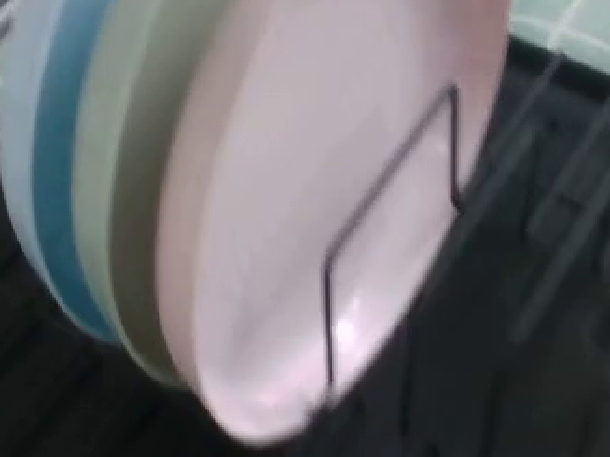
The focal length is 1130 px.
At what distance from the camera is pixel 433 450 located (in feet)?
1.29

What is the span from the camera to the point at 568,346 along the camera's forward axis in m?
0.41

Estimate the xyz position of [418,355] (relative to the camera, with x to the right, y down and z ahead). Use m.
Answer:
(0.042, 0.047, 0.415)

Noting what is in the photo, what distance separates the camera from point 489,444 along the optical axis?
390 mm

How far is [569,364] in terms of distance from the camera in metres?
0.41

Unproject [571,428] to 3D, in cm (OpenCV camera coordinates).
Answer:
(9.3, 7.0, 39.2)

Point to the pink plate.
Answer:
(342,152)

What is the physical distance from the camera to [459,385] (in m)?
0.41

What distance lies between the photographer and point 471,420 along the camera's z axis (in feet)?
1.31

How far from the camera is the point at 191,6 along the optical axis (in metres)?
0.26

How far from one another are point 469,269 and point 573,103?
3.73 inches

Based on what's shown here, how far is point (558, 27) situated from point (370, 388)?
0.20 metres

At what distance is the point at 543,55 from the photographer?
1.614ft
